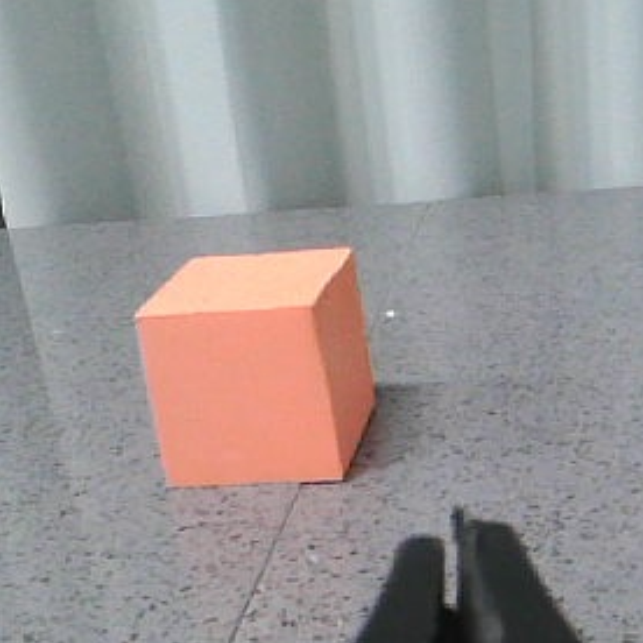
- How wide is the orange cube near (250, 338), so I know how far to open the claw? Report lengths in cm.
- 8.1 cm.
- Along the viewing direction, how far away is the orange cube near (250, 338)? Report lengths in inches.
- 14.2 in.
